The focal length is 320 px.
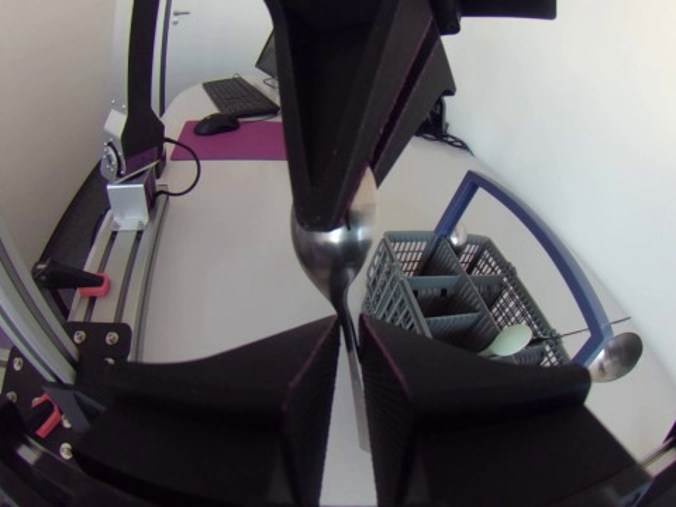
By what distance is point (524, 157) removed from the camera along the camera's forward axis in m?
0.792

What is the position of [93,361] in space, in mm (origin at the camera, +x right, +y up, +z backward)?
(-227, -103, -221)

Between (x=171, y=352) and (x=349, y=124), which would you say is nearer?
(x=349, y=124)

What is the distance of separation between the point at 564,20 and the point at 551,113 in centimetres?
29.8

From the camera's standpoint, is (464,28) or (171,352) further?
(464,28)

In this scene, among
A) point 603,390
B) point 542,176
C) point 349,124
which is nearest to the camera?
point 349,124

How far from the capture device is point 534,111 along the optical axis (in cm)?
73.2

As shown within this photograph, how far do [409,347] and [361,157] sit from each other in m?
0.045

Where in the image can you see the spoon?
[335,241]

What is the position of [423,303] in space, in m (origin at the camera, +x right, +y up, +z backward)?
(0.088, -0.053, -0.322)

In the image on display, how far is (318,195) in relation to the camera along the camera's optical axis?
0.247 ft

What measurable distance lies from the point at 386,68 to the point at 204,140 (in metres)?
0.734

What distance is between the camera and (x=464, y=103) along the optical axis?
1.013 metres

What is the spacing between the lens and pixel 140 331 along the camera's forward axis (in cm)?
29.5

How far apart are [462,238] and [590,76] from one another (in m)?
0.671

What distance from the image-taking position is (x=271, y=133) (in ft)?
2.555

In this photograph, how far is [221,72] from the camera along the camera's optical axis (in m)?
2.201

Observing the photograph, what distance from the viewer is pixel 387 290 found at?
1.032 ft
